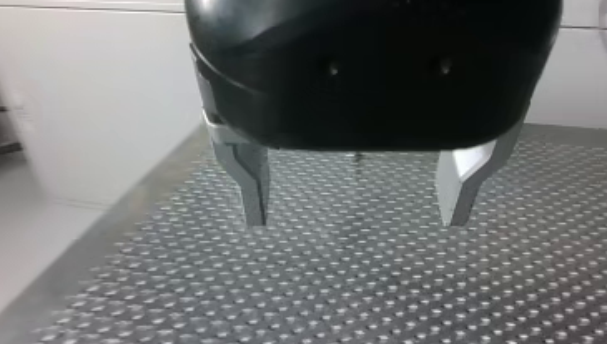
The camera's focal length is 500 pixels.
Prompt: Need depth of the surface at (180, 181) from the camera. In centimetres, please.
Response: The surface at (180, 181) sits about 63.6 cm away.

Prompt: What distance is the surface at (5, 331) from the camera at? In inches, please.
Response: 17.0 in.

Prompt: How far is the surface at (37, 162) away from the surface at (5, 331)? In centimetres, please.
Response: About 156.7 cm, straight-line.

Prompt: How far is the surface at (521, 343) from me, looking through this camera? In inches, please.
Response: Its depth is about 15.7 in.

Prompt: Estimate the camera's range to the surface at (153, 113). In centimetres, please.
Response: Looks like 149.4 cm.

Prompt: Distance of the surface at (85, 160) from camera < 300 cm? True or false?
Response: True.

